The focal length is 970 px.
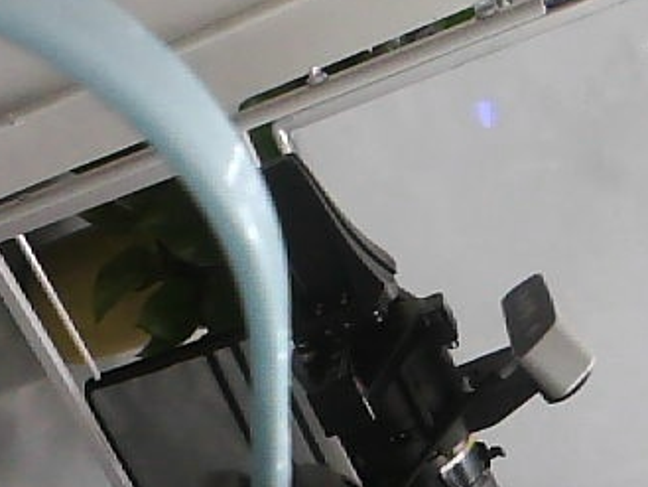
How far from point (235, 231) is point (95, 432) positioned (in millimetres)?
1214

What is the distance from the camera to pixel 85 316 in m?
1.807

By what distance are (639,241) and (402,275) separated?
0.869 feet

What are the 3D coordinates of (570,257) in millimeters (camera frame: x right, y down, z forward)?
(280, 16, 1123)

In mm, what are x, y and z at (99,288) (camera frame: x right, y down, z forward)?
(-425, 85, 1806)

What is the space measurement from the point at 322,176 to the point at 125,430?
0.429 metres

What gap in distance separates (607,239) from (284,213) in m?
0.758

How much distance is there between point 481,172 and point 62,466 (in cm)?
124.1

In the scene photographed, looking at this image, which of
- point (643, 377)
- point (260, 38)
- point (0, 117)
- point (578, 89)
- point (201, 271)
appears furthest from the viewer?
point (201, 271)

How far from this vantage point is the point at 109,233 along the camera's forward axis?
1.848m

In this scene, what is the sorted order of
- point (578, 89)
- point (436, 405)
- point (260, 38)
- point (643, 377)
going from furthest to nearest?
1. point (260, 38)
2. point (643, 377)
3. point (578, 89)
4. point (436, 405)

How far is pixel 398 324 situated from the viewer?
0.428 metres

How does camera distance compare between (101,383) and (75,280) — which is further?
(75,280)

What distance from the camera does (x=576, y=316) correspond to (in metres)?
1.151

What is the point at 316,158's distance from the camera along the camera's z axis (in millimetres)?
1105

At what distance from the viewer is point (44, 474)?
6.169 feet

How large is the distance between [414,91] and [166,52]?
99.0 centimetres

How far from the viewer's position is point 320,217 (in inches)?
16.87

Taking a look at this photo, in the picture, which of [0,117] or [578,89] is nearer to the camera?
[578,89]

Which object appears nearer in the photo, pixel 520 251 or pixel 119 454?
pixel 520 251

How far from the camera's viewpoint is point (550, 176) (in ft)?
3.570

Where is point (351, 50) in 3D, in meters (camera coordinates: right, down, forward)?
(0.036, -0.260, 1.325)

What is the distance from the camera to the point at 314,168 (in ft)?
3.666
